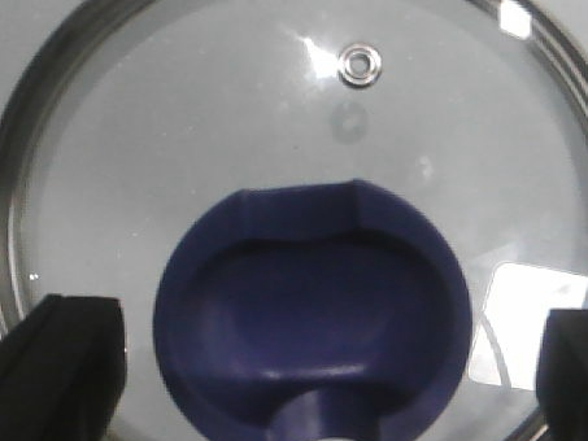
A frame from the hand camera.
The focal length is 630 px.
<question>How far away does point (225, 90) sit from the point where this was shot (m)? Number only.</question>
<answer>0.172</answer>
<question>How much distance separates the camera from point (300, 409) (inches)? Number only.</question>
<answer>5.2</answer>
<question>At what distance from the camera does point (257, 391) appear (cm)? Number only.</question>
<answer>13.1</answer>
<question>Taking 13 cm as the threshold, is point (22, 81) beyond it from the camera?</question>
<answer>yep</answer>
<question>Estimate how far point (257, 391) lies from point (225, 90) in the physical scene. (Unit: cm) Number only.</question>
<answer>8.1</answer>
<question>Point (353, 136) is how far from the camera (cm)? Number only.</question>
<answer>17.3</answer>
